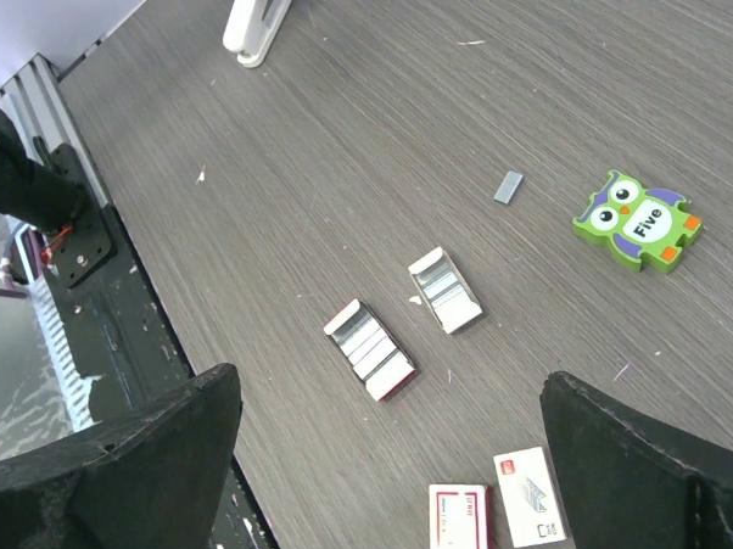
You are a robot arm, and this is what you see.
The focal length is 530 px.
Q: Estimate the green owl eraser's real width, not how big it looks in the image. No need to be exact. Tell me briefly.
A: 7 cm
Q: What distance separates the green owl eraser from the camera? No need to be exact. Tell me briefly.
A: The depth is 35 cm.
